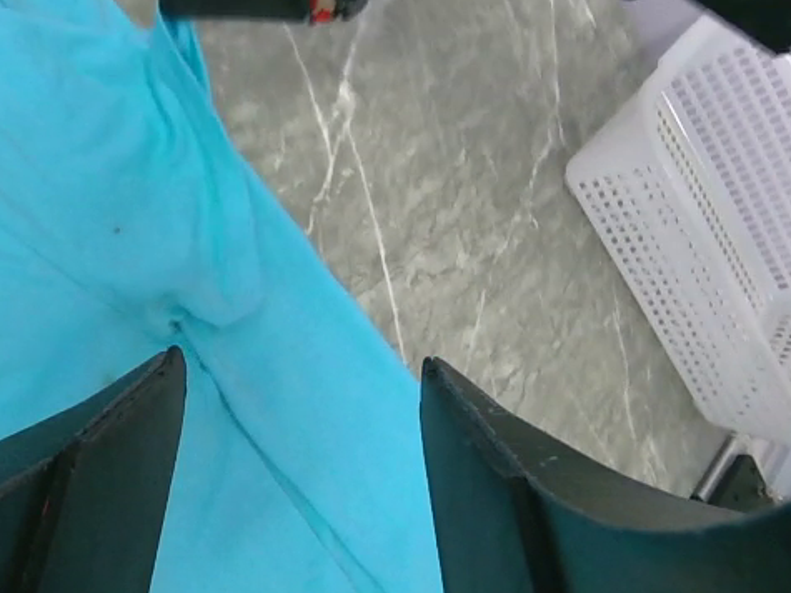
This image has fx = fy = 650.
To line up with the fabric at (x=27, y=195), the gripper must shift left.
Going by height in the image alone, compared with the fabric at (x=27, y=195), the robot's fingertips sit lower.
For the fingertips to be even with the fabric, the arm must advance 15.0 cm.
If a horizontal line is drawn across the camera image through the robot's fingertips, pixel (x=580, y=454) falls below it.
